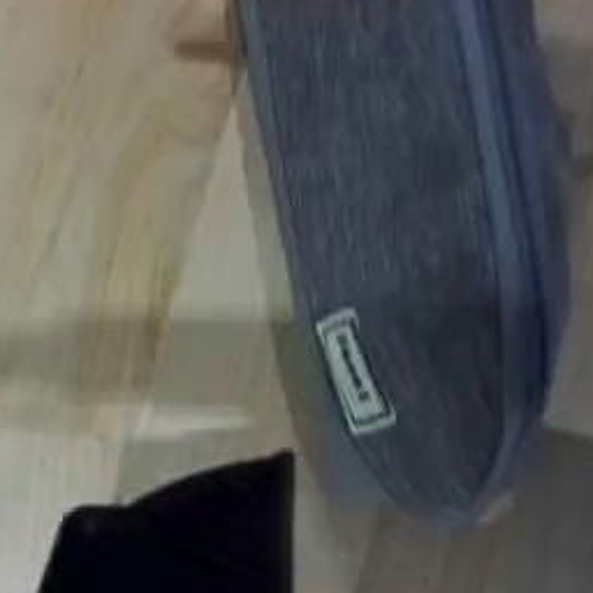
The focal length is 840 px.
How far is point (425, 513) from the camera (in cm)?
26.6
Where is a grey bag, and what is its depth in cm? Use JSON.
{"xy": [408, 126], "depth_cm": 24.2}
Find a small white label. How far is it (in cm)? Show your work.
Location: (362, 399)
Edges: (331, 317), (375, 429)
Span in the image = sqrt((375 - 331)^2 + (429 - 317)^2) = 120 px
Physical span ≈ 3.8 cm
Distance = focal length * physical span / span in the image = 840 * 3.8 / 120 = 26.6 cm
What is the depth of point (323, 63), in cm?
26.4
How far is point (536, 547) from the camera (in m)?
0.309
